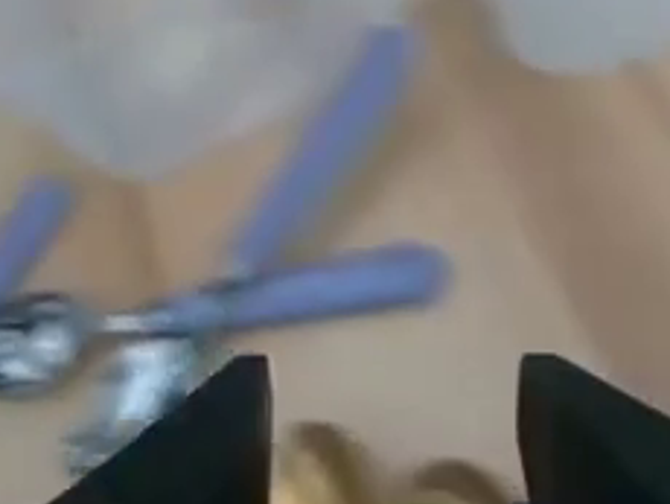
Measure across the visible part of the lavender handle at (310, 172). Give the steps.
Physical span ~ 10.3 cm
Edge pixels: (234, 278), (410, 35)
Span in the image = sqrt((410 - 234)**2 + (278 - 35)**2) = 300 px
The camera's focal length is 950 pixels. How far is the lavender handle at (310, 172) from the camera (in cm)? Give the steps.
Depth = focal length * physical span / span in the image = 950 * 10.3 / 300 = 32.6 cm
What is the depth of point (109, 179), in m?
0.343
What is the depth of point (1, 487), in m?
0.306
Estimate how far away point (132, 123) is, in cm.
34.9
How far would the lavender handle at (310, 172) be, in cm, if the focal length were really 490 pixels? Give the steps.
Depth = focal length * physical span / span in the image = 490 * 10.3 / 300 = 16.8 cm
